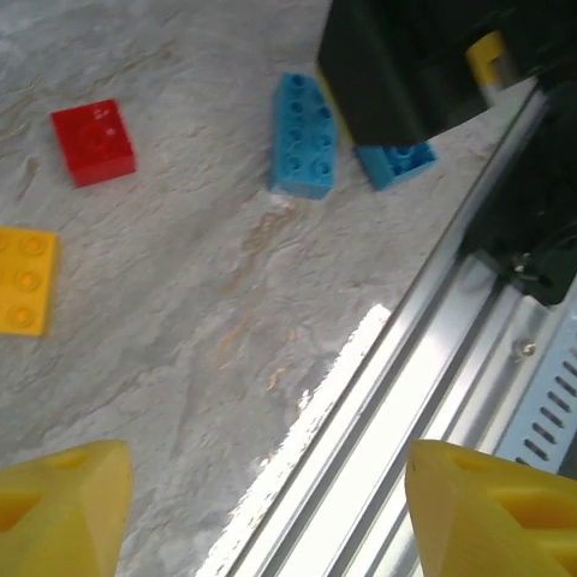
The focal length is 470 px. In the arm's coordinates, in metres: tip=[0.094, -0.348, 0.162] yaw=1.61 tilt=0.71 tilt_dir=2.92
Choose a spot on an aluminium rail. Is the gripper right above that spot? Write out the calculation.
Aluminium rail: at (412, 397)
Going straight down, the gripper lands at: (203, 428)
Gap right in the image ≈ 0.114 m
Gap up in the image ≈ 0.015 m
Image right, in the arm's axes = (cos(yaw), sin(yaw)) = (cos(1.61), sin(1.61)) = (-0.039, 0.999)
Image up, in the arm's axes = (-sin(yaw), cos(yaw)) = (-0.999, -0.039)
Move = gap right × image right + gap up × image up = 0.114 × (-0.039, 0.999) + 0.015 × (-0.999, -0.039) = (-0.019, 0.113) m
Target = tip + move = (0.094, -0.348) + (-0.019, 0.113) = (0.075, -0.235) m
Distance to move = √((-0.019)² + 0.113²) = 0.115 m
Lined up (within 0.02 m)? 0.115 ≥ 0.02, so no
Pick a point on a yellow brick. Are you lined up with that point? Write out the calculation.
Yellow brick: at (11, 279)
Going straight down, the gripper lands at: (203, 428)
Gap right in the image ≈ -0.089 m
Gap up in the image ≈ 0.065 m
Image right, in the arm's axes = (cos(yaw), sin(yaw)) = (cos(1.61), sin(1.61)) = (-0.039, 0.999)
Image up, in the arm's axes = (-sin(yaw), cos(yaw)) = (-0.999, -0.039)
Move = gap right × image right + gap up × image up = -0.089 × (-0.039, 0.999) + 0.065 × (-0.999, -0.039) = (-0.061, -0.091) m
Target = tip + move = (0.094, -0.348) + (-0.061, -0.091) = (0.033, -0.439) m
Distance to move = √((-0.061)² + (-0.091)²) = 0.110 m
Lined up (within 0.02 m)? 0.110 ≥ 0.02, so no
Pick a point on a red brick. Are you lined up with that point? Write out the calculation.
Red brick: at (94, 142)
Going straight down, the gripper lands at: (203, 428)
Gap right in the image ≈ -0.058 m
Gap up in the image ≈ 0.132 m
Image right, in the arm's axes = (cos(yaw), sin(yaw)) = (cos(1.61), sin(1.61)) = (-0.039, 0.999)
Image up, in the arm's axes = (-sin(yaw), cos(yaw)) = (-0.999, -0.039)
Move = gap right × image right + gap up × image up = -0.058 × (-0.039, 0.999) + 0.132 × (-0.999, -0.039) = (-0.130, -0.063) m
Target = tip + move = (0.094, -0.348) + (-0.130, -0.063) = (-0.036, -0.411) m
Distance to move = √((-0.130)² + (-0.063)²) = 0.144 m
Lined up (within 0.02 m)? 0.144 ≥ 0.02, so no
